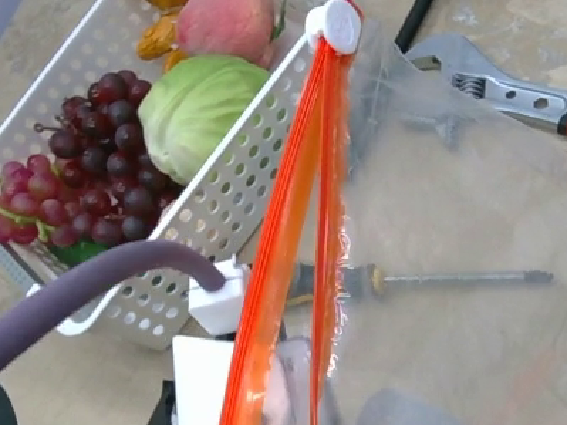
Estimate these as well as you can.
Let's figure out how wide the green cabbage @ 198,100 is.
=> 3.4 inches.
